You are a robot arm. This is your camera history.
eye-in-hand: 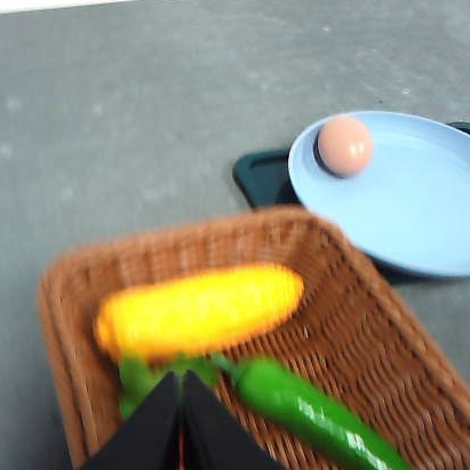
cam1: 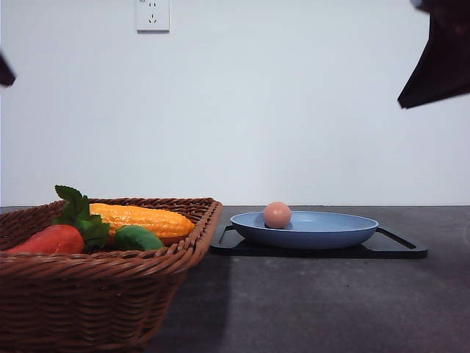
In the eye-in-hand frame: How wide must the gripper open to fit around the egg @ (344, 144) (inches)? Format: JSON {"result_in": 1.9}
